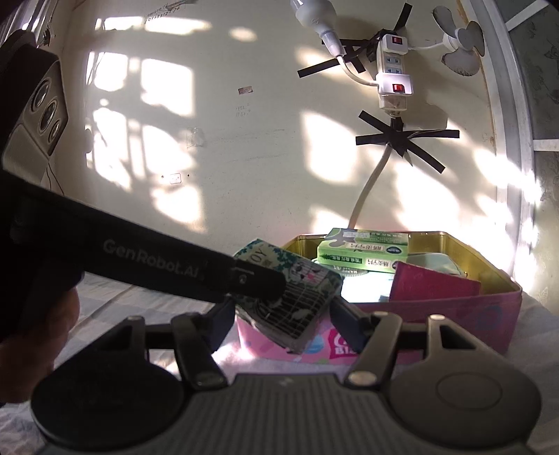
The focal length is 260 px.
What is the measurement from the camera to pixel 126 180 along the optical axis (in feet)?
2.02

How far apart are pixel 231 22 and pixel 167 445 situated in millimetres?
714

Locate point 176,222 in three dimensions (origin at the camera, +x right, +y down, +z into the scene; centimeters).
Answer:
(-27.6, -4.6, 61.7)

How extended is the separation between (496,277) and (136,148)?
79.9cm

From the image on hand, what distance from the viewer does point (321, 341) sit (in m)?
0.23

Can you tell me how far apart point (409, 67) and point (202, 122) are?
1.595 ft

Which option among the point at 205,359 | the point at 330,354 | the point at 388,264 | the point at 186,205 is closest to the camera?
the point at 205,359

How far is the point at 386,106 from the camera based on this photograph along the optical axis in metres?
0.43

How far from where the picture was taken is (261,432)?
39 mm

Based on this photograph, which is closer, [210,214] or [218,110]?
[218,110]

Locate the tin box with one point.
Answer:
[482, 315]

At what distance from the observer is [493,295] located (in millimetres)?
180

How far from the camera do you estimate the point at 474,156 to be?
448 mm

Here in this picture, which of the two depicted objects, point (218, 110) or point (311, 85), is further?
point (218, 110)

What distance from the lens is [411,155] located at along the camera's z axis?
47.9 cm

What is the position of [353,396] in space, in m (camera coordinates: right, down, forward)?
(0.015, 0.033, 0.047)

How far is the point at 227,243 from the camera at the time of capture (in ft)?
1.99

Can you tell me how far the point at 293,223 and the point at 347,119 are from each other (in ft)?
0.83
